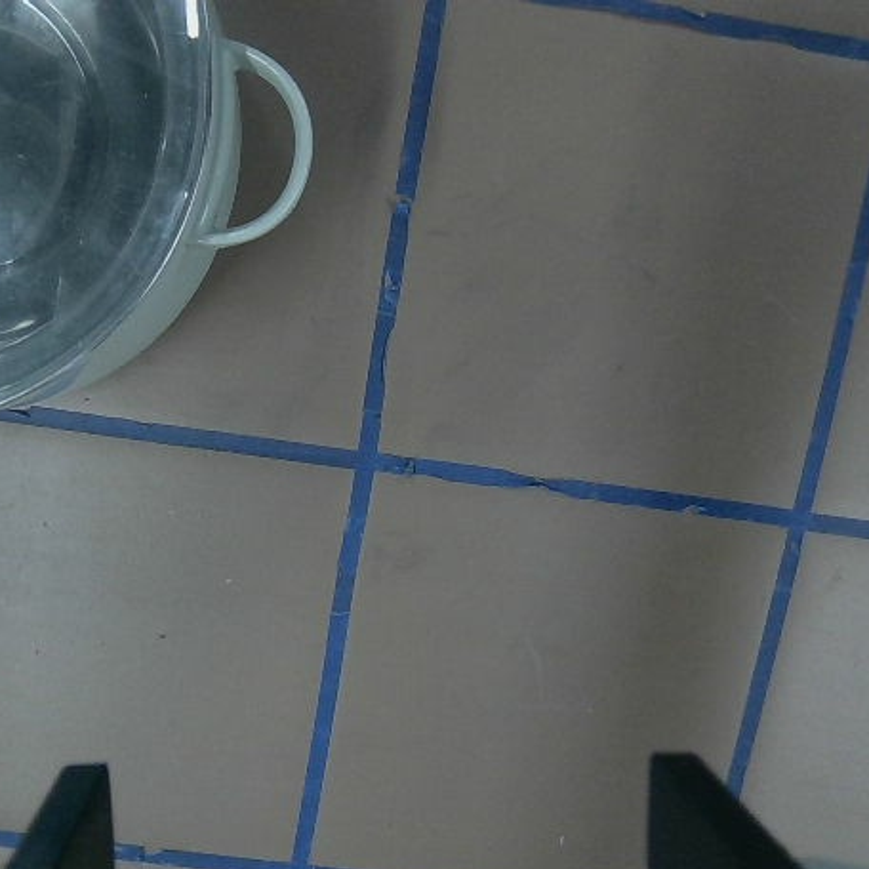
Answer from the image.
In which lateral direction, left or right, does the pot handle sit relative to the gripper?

left

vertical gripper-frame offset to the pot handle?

0.186 metres up

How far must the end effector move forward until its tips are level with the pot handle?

approximately 0.170 metres

